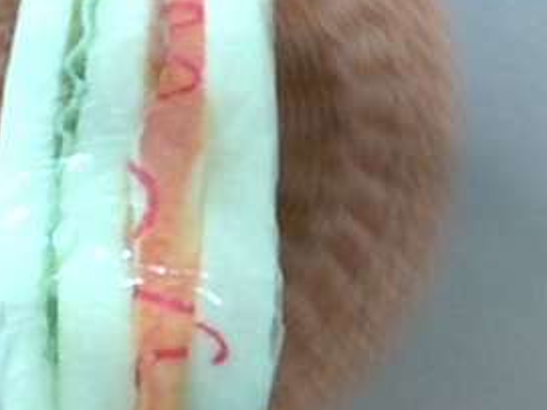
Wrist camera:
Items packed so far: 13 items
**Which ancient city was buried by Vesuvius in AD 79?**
Pompeii

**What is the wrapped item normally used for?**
Eating as a snack or light meal

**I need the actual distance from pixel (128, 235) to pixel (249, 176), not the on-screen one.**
0.020 metres

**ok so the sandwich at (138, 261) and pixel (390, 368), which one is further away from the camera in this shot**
Pixel (390, 368)

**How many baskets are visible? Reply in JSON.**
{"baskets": 1}

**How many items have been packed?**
13 items

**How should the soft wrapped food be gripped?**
Gently, without squashing it

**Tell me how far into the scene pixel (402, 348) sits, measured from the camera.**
0.360 metres

